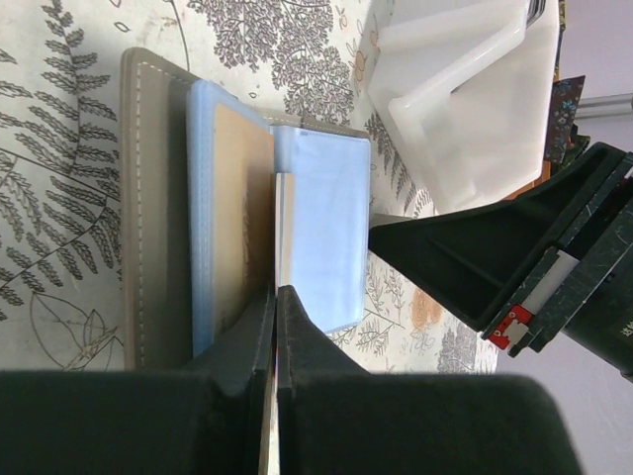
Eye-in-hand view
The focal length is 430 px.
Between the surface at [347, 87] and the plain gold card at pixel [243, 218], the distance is 0.13 m.
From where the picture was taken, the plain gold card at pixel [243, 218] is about 0.13 m away.
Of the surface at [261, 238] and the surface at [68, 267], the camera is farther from the surface at [261, 238].
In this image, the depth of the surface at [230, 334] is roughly 0.10 m.
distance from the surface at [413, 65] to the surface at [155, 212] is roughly 0.18 m
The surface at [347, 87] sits 0.23 m from the camera.
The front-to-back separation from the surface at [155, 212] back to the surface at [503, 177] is 0.19 m.
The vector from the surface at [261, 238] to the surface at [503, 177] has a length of 0.21 m.
